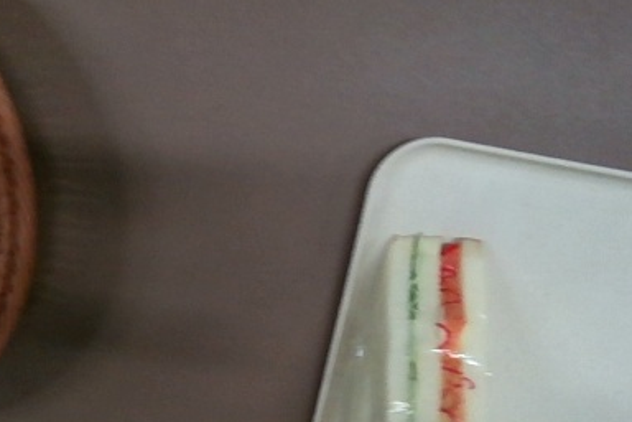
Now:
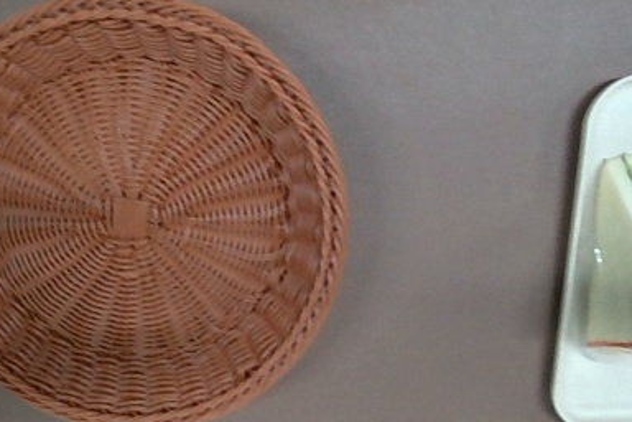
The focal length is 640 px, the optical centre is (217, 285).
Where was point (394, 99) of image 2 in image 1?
[151, 108]
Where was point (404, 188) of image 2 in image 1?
[152, 217]
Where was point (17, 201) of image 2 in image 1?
out of view
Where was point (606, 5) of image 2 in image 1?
[419, 44]
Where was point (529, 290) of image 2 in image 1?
[286, 372]
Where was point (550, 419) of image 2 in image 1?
out of view
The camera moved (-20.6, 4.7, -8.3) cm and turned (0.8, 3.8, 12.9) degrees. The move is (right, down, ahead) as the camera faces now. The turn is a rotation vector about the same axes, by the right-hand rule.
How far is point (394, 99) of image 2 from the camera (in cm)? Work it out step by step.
In image 1: (151, 108)
Lens distortion: small
With the camera's turn undone = (151, 108) rotated by (-0.8, -3.8, -12.9) degrees = (71, 140)
Parallax in x = 71 - 394 = -323 px
Pixels from centre = 71 - 217 = -146 px
Depth = (focal length * move right - pixels from centre * move ahead) / parallax = (640 * (-20.6) - (-146) * (-8.3)) / (-323) = (-13184 - 1211.8) / (-323) = -14395.8 / (-323) = 44.6 cm
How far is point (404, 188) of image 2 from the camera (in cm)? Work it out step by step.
In image 1: (152, 217)
Lens distortion: small
With the camera's turn undone = (152, 217) rotated by (-0.8, -3.8, -12.9) degrees = (97, 246)
Parallax in x = 97 - 404 = -307 px
Pixels from centre = 97 - 217 = -120 px
Depth = (focal length * move right - pixels from centre * move ahead) / parallax = (640 * (-20.6) - (-120) * (-8.3)) / (-307) = (-13184 - 996) / (-307) = -14180 / (-307) = 46.2 cm
